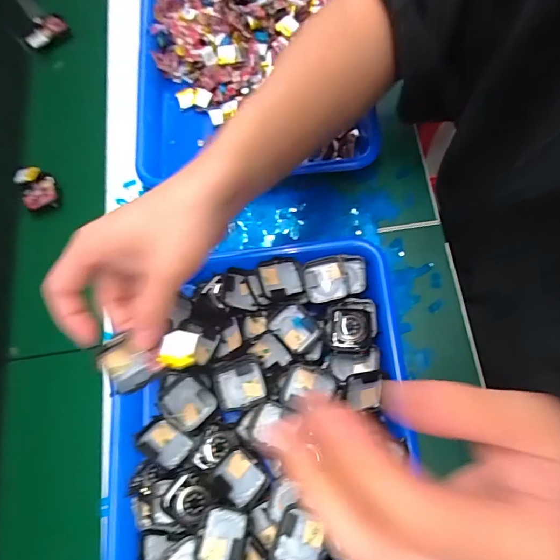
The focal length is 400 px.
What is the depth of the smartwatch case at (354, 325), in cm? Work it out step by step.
Edges: (351, 299), (351, 352)
Physical size ≈ 4.7 cm
Size in pixels = 352 - 299 = 53 px
Distance from the camera = focal length × physical size / size in pixels = 400 × 4.7 / 53 = 35.5 cm
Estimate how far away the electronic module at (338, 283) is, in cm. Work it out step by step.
Edges: (303, 280), (366, 280)
Physical size ≈ 5.8 cm
Size in pixels = 366 - 303 = 63 px
Distance from the camera = focal length × physical size / size in pixels = 400 × 5.8 / 63 = 36.8 cm
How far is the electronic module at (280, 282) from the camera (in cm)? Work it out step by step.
Edges: (261, 285), (300, 275)
Physical size ≈ 3.7 cm
Size in pixels = √((300 - 261)² + (285 - 275)²) = 40 px
Distance from the camera = focal length × physical size / size in pixels = 400 × 3.7 / 40 = 37.0 cm
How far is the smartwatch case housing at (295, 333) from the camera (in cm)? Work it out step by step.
Edges: (279, 311), (312, 347)
Physical size ≈ 4.4 cm
Size in pixels = √((312 - 279)² + (347 - 311)²) = 49 px
Distance from the camera = focal length × physical size / size in pixels = 400 × 4.4 / 49 = 35.9 cm
